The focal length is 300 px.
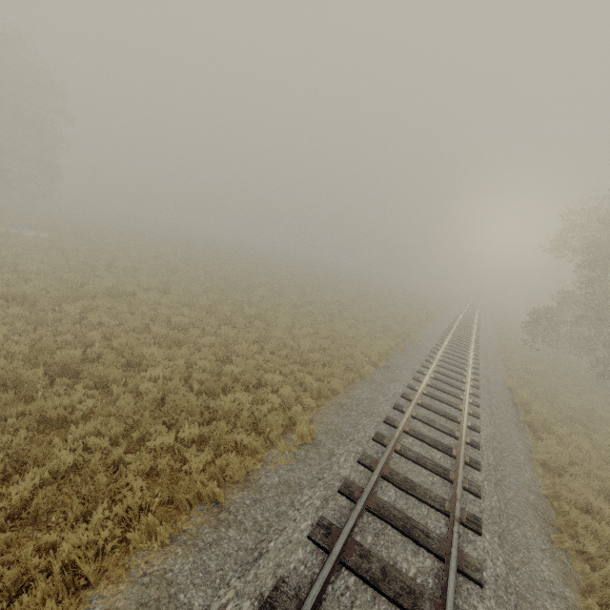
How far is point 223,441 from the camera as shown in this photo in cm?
695

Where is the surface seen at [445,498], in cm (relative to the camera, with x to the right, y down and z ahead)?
(286, 395, 621)

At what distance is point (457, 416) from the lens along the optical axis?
390 inches

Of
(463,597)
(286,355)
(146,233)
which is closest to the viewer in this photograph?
(463,597)

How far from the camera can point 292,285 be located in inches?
1089

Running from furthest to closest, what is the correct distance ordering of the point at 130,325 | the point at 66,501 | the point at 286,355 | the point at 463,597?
the point at 286,355
the point at 130,325
the point at 66,501
the point at 463,597

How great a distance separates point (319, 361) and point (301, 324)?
14.6ft

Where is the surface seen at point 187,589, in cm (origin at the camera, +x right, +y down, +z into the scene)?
(-148, 359, 384)

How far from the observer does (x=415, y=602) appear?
416cm

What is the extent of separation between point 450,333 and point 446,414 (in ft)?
46.5

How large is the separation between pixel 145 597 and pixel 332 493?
317cm

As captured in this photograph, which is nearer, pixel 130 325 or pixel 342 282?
pixel 130 325

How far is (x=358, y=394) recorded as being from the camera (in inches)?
407

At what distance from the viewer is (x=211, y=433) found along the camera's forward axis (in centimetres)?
675

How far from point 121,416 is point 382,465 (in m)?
5.80

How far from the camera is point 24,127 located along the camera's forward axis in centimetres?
3011

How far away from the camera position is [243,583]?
397 centimetres

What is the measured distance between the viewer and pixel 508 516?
648 centimetres

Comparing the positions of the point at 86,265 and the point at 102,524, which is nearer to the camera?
the point at 102,524

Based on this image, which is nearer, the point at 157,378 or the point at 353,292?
the point at 157,378

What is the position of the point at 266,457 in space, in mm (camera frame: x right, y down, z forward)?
(-844, 3324, 6668)

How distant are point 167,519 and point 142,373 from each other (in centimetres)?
460

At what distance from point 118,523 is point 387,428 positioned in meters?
6.27
